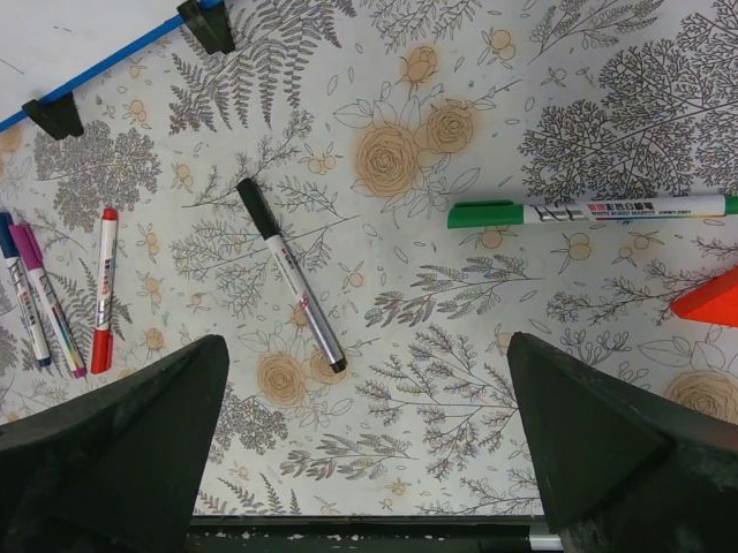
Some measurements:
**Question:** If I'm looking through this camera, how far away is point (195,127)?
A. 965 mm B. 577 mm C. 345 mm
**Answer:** C.

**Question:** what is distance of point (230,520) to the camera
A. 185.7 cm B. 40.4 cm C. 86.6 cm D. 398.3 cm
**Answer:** B.

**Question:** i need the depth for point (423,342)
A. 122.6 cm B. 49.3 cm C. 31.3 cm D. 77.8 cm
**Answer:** C.

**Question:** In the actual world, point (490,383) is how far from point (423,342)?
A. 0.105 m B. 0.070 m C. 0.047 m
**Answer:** C.

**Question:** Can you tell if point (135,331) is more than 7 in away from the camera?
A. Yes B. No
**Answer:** A.

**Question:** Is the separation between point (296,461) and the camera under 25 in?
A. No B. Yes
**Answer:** B.

